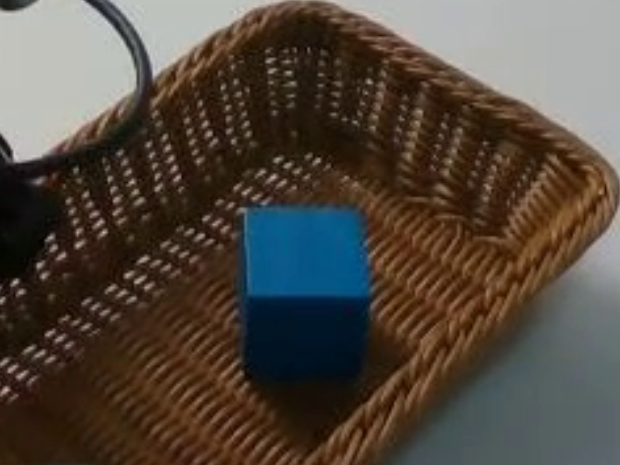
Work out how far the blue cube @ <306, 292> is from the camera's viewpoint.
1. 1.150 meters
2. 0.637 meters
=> 2. 0.637 meters
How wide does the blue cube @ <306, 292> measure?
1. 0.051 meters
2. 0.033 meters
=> 1. 0.051 meters
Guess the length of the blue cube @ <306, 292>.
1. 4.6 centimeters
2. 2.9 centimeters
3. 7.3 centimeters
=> 3. 7.3 centimeters
